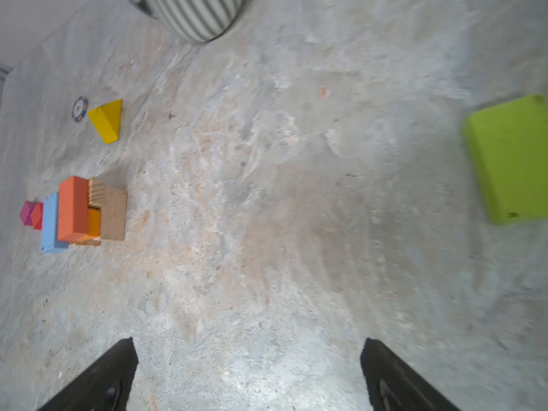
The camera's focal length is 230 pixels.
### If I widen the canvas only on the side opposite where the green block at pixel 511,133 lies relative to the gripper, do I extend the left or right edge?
Left

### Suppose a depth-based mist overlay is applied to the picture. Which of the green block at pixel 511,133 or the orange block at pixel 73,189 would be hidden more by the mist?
The orange block

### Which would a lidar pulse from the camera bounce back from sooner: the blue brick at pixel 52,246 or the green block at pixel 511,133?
The green block

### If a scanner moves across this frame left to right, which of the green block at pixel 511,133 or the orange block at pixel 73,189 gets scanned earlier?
The orange block

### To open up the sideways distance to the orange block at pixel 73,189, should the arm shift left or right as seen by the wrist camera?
Right

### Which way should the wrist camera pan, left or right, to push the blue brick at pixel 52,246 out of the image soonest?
Right

